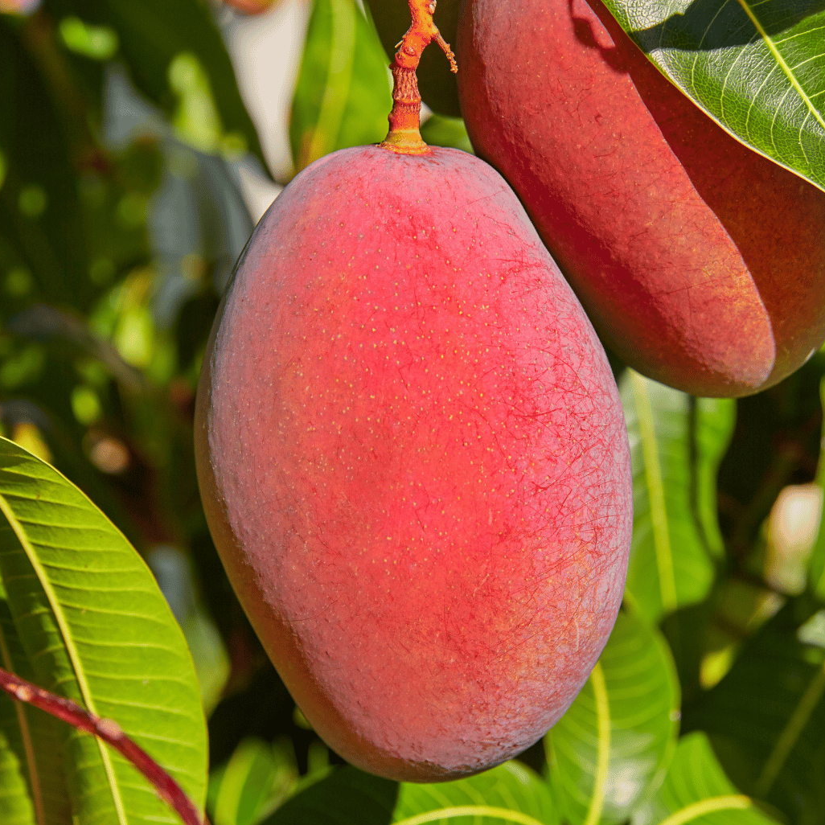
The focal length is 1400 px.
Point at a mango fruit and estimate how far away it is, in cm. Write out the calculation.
Position in the image: (412, 462)
Edge pixels: (369, 149), (456, 776)
Apparent span = √((456 - 369)² + (776 - 149)²) = 633 px
Real span ≈ 11.9 cm
Depth = focal length · real span / apparent span = 1400 · 11.9 / 633 = 26.3 cm
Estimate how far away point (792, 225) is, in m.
0.278
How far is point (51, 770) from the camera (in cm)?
30.8
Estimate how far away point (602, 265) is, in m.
0.284
